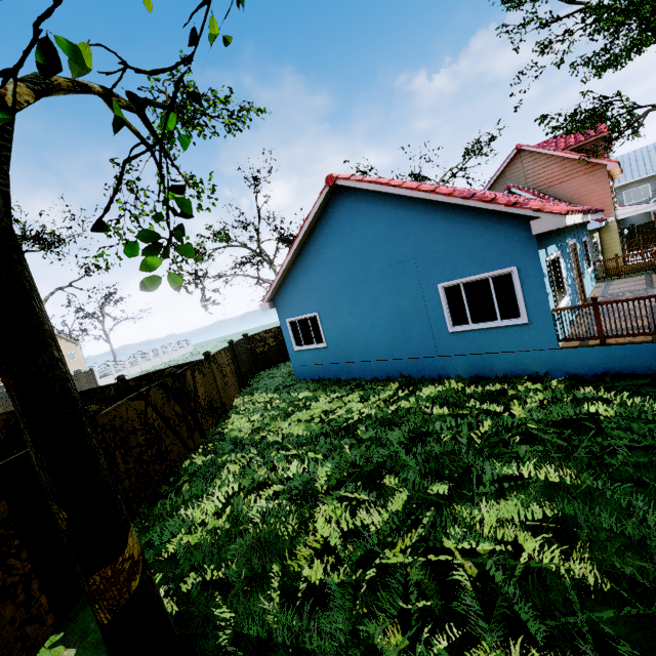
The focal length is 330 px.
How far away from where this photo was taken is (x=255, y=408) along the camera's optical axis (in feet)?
40.7

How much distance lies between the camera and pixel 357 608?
351 cm

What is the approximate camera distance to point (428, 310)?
9.62 m

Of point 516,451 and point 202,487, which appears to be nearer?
point 516,451

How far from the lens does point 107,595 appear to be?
300 cm

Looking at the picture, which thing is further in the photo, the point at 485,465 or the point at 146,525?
the point at 146,525

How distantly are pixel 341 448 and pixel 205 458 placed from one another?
4.12m

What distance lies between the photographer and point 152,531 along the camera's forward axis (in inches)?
243

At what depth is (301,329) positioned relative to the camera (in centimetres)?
1369

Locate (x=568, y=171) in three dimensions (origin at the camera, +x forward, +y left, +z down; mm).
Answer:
(20469, -15000, -9755)

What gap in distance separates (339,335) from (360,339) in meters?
0.95

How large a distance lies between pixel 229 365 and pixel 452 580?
12.4m

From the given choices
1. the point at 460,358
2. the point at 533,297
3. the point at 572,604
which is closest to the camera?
the point at 572,604

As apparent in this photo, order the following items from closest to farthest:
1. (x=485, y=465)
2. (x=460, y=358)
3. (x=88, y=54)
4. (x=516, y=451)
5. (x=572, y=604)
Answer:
1. (x=88, y=54)
2. (x=572, y=604)
3. (x=485, y=465)
4. (x=516, y=451)
5. (x=460, y=358)

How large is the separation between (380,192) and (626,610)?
9468mm

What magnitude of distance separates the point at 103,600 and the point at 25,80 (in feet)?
17.8

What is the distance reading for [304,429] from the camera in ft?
28.4

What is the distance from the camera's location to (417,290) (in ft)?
31.8

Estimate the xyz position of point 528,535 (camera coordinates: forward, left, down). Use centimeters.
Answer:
(414, -253, 262)

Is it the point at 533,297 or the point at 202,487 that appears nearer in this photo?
the point at 202,487

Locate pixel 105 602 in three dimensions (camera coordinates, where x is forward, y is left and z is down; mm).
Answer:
(3012, 2047, 2518)

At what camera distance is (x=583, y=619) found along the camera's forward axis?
9.18ft

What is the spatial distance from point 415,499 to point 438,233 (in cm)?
661
